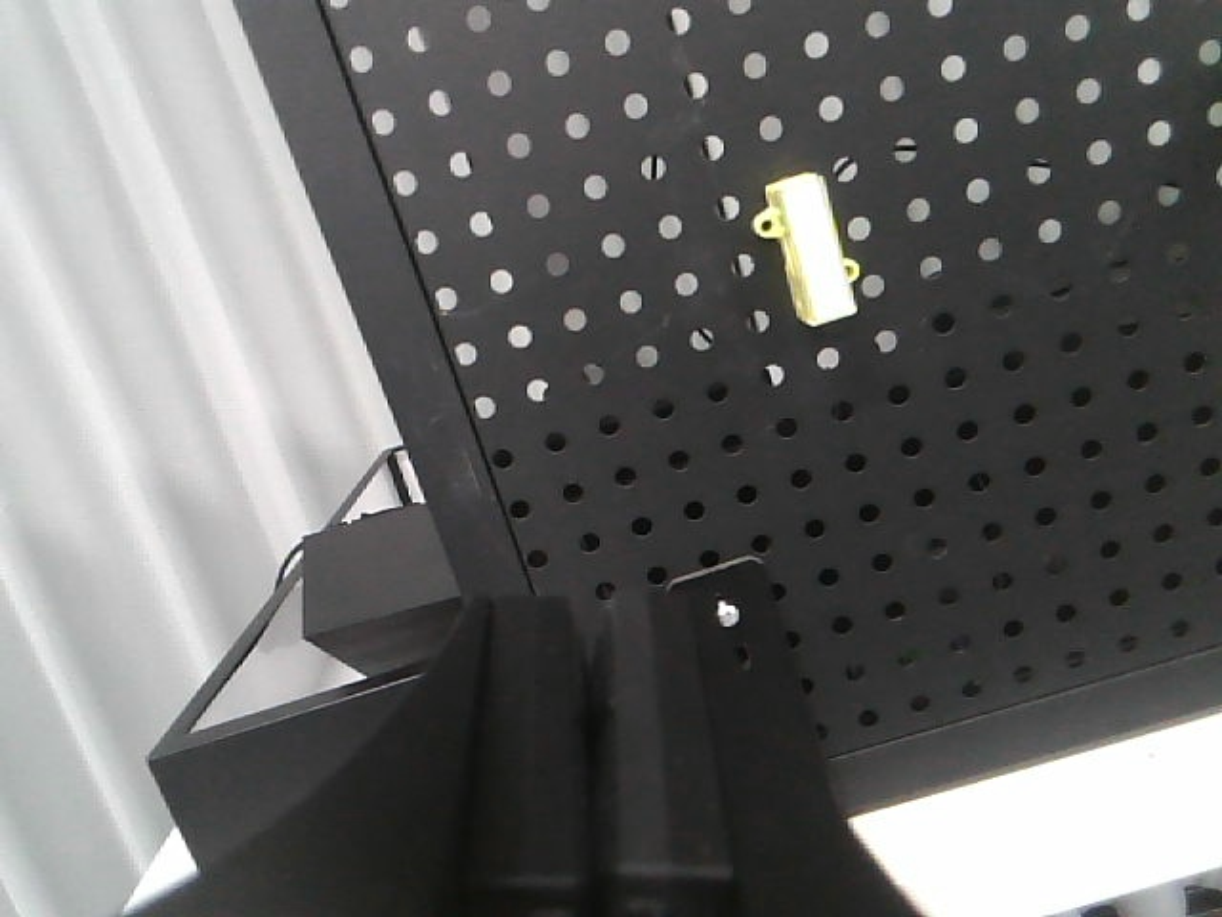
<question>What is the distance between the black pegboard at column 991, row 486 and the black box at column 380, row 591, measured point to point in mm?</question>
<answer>200mm</answer>
